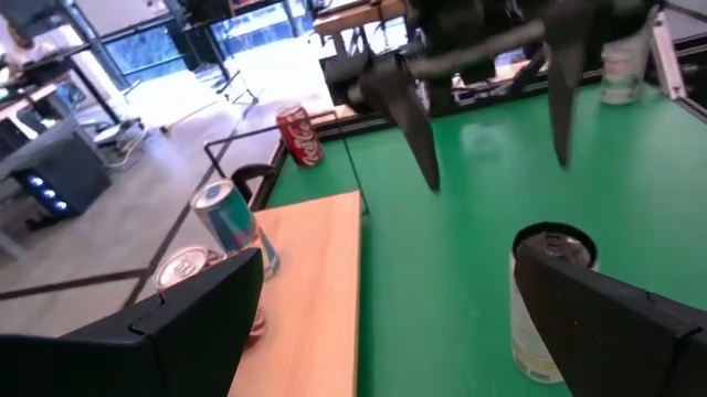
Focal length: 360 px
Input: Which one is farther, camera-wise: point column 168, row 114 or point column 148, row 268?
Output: point column 168, row 114
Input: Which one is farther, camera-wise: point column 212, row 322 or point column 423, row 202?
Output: point column 423, row 202
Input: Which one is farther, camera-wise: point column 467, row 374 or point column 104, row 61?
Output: point column 104, row 61
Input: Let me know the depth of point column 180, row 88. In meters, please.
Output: 4.30
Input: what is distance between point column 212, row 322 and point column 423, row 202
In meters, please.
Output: 0.51
